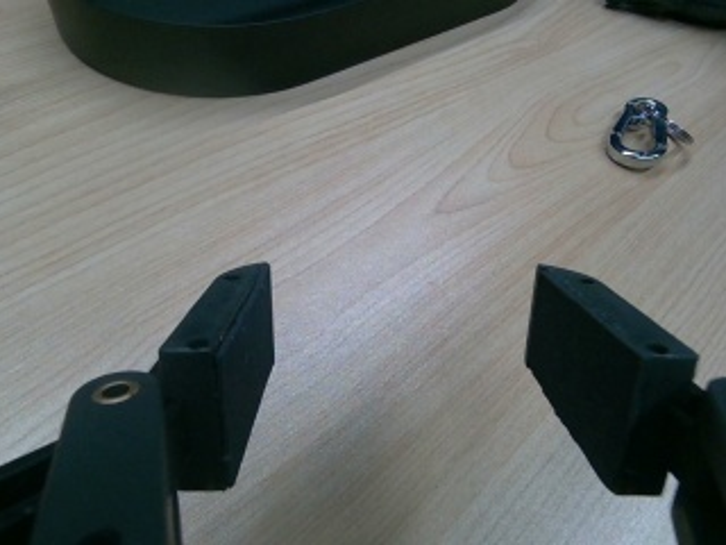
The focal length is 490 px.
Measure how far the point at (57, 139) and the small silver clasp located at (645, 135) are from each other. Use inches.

9.8 in

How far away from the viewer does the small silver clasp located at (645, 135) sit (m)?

0.227 m

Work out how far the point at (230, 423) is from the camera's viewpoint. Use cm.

7.3 cm

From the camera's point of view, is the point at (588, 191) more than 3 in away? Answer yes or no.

Yes

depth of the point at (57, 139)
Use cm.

18.3 cm

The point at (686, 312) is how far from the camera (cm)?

16.7 cm

